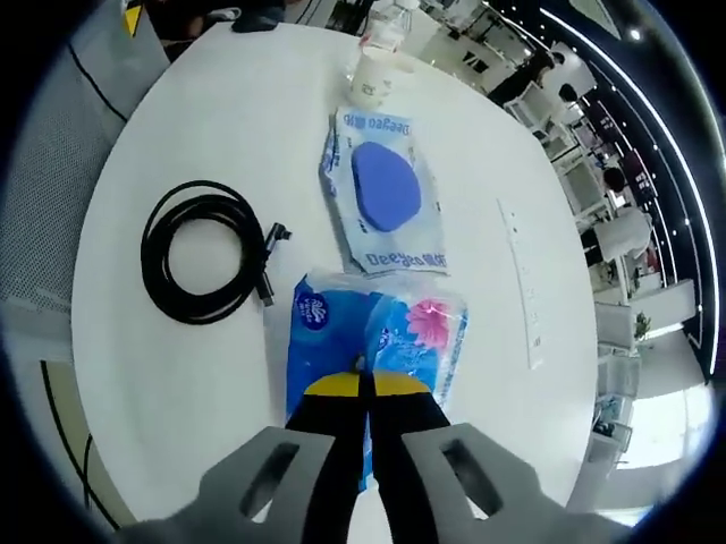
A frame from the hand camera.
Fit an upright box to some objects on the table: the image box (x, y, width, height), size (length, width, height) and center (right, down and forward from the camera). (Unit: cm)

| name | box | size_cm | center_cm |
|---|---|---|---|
| white wet wipes pack | [321, 108, 127, 166] | [20.7, 12.8, 2.1] | [2.2, -9.8, 24.3] |

